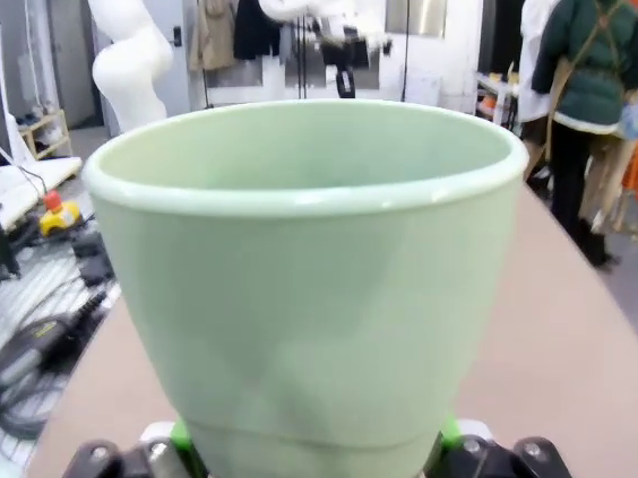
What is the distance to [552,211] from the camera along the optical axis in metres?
1.856

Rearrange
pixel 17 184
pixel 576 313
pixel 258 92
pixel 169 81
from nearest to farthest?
pixel 576 313, pixel 17 184, pixel 169 81, pixel 258 92

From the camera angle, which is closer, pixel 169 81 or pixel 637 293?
pixel 637 293

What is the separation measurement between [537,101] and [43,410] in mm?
2274

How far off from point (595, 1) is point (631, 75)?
410 millimetres

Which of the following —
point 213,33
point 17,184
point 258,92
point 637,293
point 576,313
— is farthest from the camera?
point 258,92

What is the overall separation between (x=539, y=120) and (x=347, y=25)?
171.2 cm

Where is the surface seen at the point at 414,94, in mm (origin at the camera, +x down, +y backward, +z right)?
(-1443, -3839, 943)

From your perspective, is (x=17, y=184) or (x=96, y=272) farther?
(x=17, y=184)

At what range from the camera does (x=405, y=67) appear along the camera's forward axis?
379.6cm

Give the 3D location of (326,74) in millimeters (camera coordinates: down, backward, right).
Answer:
(-1666, -3919, 76)

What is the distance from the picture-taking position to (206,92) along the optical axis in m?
4.077

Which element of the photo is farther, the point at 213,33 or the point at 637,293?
the point at 213,33

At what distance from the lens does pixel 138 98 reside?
73.9 cm

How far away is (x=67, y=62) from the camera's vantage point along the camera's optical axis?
3918mm

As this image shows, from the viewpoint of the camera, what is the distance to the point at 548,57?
1534 millimetres

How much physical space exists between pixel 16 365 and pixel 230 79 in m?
4.036

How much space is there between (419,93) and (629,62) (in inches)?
101.30

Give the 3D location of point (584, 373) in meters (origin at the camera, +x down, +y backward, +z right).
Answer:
(0.125, -0.323, 0.257)

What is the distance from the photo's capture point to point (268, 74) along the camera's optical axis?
3953mm

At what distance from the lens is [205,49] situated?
3.491 m

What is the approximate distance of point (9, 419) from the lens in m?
0.408

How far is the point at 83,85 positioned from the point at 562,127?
16.474ft
